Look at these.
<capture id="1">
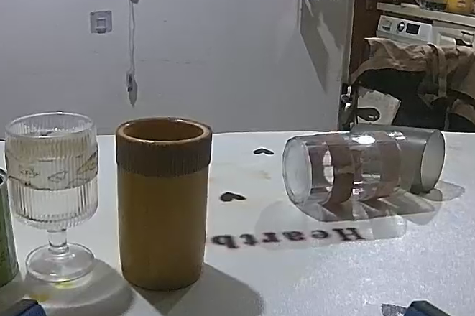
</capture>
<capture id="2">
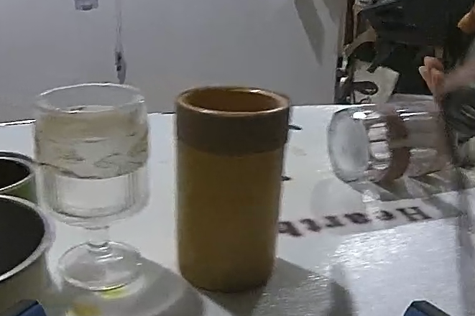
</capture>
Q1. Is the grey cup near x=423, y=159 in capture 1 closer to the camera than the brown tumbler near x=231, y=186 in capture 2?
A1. nope

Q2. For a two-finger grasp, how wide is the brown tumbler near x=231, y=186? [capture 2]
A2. 2.6 inches

